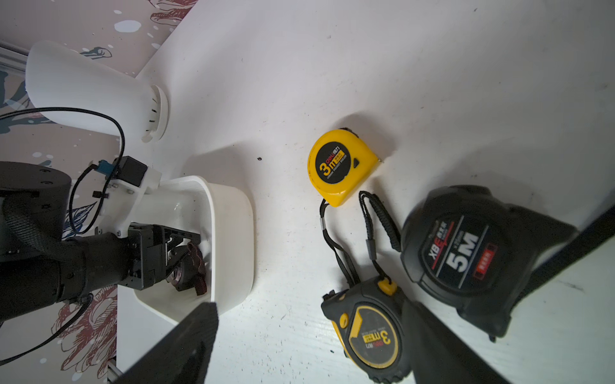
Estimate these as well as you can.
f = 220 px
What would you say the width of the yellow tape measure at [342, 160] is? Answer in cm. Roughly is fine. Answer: Approximately 6 cm.
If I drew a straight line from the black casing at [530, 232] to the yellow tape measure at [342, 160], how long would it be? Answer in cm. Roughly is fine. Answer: About 12 cm, straight-line.
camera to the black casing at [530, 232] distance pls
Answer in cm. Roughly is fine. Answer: 11 cm from the camera.
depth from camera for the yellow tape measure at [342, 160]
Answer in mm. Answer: About 187 mm from the camera.
